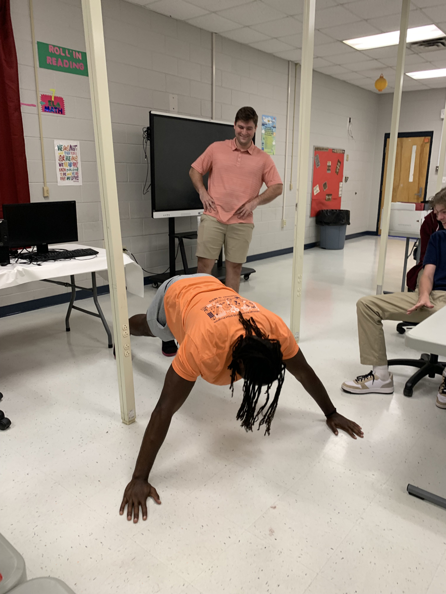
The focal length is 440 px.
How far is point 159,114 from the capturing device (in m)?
4.24

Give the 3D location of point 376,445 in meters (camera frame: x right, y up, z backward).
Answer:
(0.70, -0.68, -2.00)

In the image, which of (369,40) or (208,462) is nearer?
(208,462)

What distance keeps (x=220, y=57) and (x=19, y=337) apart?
3.97 m

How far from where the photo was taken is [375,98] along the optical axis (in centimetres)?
870

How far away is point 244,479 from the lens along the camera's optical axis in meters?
1.77

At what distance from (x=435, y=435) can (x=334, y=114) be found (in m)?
6.64

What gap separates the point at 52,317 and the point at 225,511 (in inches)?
104

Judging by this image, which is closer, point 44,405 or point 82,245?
point 44,405

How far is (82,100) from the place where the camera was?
3932 mm

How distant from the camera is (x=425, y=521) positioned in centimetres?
157

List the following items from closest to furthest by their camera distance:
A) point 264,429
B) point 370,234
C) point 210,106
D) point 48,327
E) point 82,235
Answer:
point 264,429, point 48,327, point 82,235, point 210,106, point 370,234

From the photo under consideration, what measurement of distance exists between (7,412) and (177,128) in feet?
10.6

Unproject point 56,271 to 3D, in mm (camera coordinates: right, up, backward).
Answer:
(-979, 150, -2566)

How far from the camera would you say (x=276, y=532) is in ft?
4.95

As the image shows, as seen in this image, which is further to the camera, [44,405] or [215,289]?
[44,405]

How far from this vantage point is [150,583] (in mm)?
1319

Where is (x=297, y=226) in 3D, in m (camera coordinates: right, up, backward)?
(0.49, 0.47, -2.91)

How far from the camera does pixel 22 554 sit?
1423 mm

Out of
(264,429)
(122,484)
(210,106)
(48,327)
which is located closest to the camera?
(122,484)

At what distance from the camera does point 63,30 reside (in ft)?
12.2

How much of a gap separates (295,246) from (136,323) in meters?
1.17

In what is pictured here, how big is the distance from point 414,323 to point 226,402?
152 cm
